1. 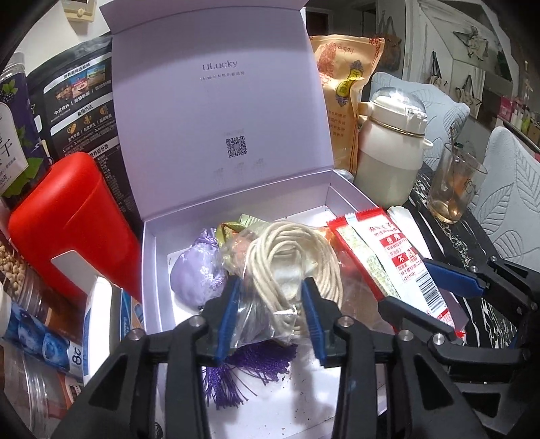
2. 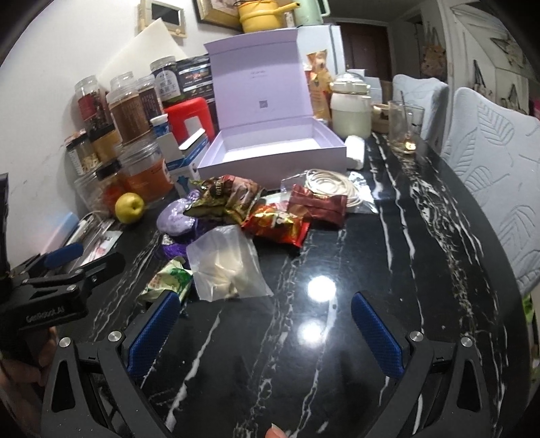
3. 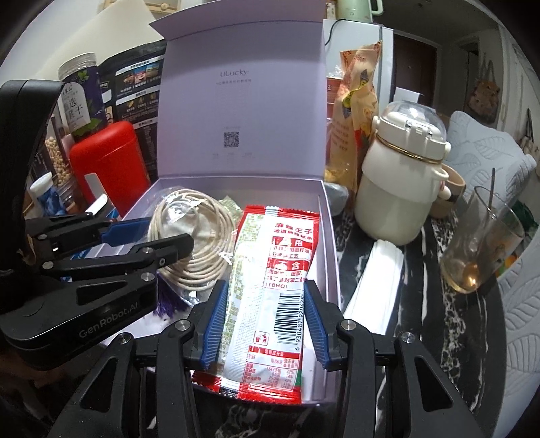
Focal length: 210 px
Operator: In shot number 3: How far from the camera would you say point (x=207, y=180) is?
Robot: 25.0 centimetres
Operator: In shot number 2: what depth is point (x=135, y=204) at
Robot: 29.1 centimetres
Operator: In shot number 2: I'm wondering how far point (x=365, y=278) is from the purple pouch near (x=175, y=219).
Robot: 22.4 centimetres
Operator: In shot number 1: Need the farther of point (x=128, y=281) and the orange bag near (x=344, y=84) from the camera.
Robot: the orange bag near (x=344, y=84)
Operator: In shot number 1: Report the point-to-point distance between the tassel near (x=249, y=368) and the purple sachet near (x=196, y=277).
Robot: 8.8 centimetres
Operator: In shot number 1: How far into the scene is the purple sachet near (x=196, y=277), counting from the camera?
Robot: 16.5 centimetres
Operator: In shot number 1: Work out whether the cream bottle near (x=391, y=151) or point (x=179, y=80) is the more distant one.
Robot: the cream bottle near (x=391, y=151)
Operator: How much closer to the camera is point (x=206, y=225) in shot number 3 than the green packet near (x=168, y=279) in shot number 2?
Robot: 2.7 centimetres
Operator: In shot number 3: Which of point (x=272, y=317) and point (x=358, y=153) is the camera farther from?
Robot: point (x=358, y=153)
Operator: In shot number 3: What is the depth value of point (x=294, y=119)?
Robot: 21.1 centimetres
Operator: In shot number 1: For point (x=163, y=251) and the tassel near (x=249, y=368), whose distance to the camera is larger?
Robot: point (x=163, y=251)
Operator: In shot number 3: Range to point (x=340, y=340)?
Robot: 6.9 centimetres
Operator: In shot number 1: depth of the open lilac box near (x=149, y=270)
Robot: 15.1 centimetres
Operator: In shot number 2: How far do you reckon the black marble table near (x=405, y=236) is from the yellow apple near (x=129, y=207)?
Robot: 39.2 centimetres
